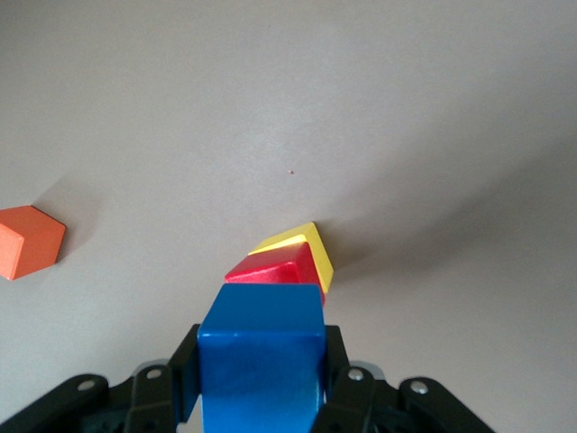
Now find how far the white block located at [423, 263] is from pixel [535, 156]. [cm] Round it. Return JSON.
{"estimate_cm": null}
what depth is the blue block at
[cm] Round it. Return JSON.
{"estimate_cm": 13}
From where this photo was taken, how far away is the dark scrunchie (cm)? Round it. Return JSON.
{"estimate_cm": null}
